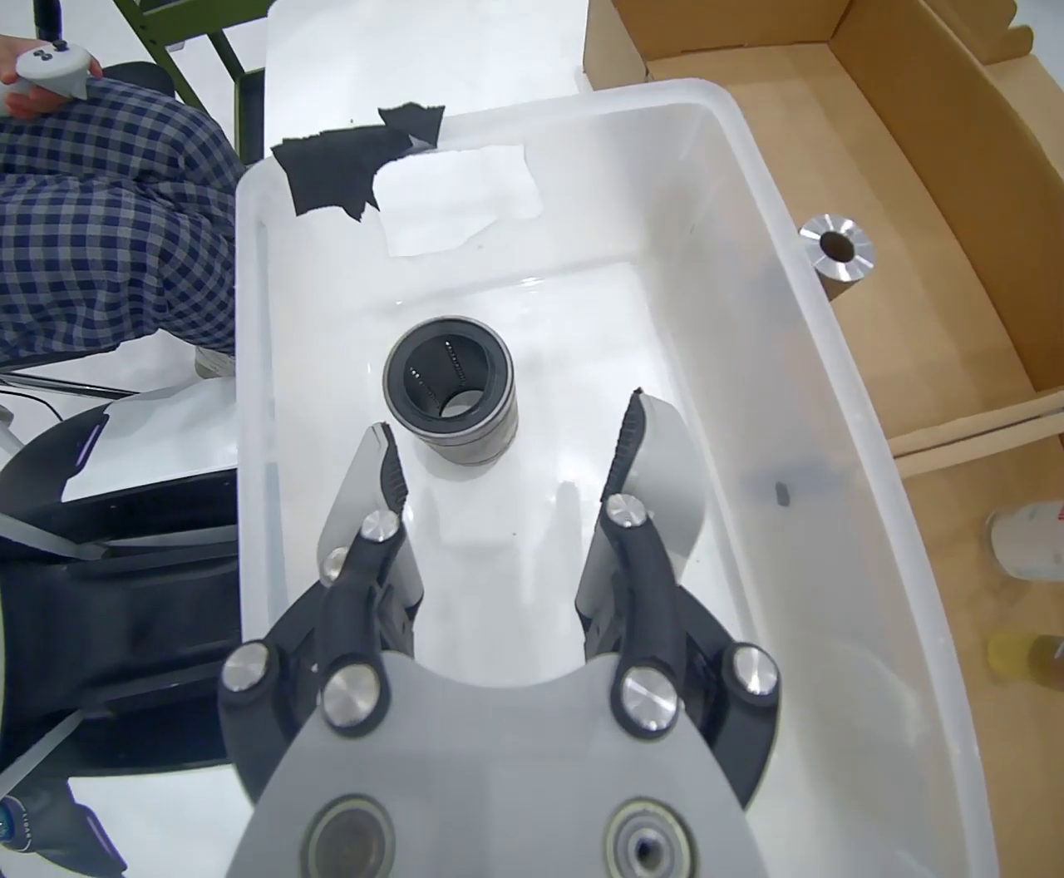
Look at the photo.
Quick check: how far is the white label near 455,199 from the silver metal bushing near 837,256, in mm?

The distance is about 189 millimeters.

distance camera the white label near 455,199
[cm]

Depth: 17.9 centimeters.

